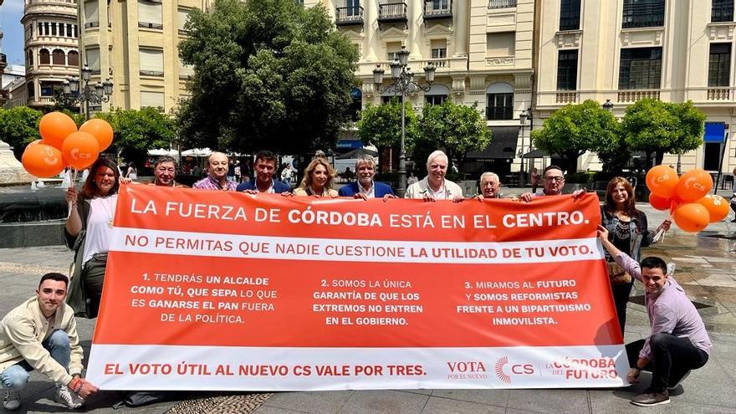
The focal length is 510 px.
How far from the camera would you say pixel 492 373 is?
392cm

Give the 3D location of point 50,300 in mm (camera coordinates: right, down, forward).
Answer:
(-2105, 621, 3412)

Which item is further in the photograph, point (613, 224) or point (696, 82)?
point (696, 82)

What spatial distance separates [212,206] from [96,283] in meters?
1.05

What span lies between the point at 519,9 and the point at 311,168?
32.0 meters

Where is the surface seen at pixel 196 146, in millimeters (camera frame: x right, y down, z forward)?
(-7978, -2809, 24000)

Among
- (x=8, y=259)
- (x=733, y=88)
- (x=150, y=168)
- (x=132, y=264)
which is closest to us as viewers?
(x=132, y=264)

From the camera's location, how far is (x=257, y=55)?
69.2ft

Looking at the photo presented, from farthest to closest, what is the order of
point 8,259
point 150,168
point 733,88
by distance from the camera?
point 150,168 → point 733,88 → point 8,259

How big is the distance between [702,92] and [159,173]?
109 feet

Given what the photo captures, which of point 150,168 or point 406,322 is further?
point 150,168

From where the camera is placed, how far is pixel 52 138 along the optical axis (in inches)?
170

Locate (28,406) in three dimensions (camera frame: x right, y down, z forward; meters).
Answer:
(-2.41, 1.42, 3.65)

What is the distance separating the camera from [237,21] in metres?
21.9

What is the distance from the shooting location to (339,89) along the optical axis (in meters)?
22.0

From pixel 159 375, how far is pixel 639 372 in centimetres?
359

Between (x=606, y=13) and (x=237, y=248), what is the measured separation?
110 feet

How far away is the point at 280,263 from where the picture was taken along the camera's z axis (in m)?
4.00

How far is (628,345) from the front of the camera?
4.21 m

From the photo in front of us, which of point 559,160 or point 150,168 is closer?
point 559,160

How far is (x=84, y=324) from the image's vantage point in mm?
5434

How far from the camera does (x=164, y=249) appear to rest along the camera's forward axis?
391 centimetres

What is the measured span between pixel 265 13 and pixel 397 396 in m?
20.9
